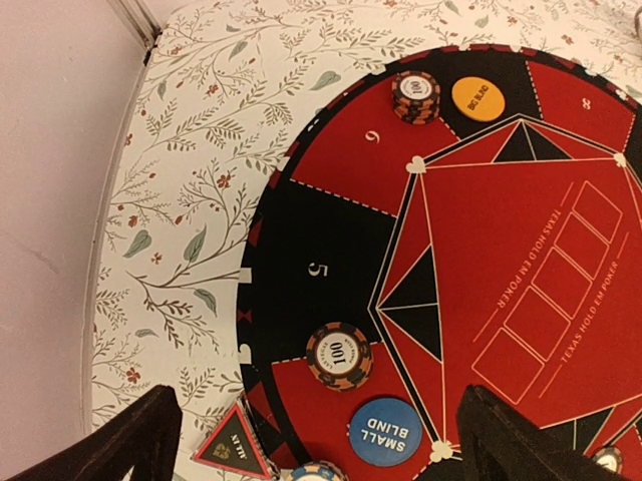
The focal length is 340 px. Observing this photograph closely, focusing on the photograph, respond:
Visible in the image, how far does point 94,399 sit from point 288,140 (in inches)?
11.36

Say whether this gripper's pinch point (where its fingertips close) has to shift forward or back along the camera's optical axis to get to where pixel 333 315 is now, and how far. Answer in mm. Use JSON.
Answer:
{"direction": "forward", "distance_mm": 135}

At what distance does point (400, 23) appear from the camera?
306 mm

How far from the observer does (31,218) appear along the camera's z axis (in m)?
0.252

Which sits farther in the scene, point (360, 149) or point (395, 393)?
point (360, 149)

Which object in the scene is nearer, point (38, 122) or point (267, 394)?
point (267, 394)

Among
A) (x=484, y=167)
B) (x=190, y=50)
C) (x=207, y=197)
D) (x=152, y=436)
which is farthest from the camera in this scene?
(x=190, y=50)

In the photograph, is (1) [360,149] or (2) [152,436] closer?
(2) [152,436]

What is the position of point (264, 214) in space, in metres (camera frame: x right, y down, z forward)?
(-0.041, -0.016, 0.259)

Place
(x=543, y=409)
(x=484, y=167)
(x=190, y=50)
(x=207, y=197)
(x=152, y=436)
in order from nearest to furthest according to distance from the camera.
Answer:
(x=152, y=436) → (x=543, y=409) → (x=484, y=167) → (x=207, y=197) → (x=190, y=50)

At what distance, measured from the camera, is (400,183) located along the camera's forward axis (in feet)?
0.818

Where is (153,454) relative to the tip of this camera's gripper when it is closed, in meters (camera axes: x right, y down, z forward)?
(-0.048, 0.011, -0.016)

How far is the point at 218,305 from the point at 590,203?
30.9 cm

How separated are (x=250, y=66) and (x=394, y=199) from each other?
0.205 metres

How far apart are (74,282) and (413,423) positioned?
0.349 m

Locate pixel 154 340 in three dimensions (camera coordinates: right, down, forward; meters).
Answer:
(-0.131, 0.084, 0.245)

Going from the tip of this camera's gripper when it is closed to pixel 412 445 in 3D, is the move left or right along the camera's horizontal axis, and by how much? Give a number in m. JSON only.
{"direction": "right", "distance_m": 0.062}

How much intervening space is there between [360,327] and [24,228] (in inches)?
12.46

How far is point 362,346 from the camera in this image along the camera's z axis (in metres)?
0.203

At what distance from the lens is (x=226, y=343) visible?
23.6 cm

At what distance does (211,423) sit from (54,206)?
26.5cm

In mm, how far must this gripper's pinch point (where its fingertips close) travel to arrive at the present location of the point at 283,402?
138

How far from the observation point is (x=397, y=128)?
0.868 feet

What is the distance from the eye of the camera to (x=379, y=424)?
0.198 meters

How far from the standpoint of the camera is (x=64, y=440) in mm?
242

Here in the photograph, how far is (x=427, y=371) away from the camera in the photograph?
20.7cm

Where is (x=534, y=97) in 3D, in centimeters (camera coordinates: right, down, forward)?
(19.9, -12.7, 25.4)
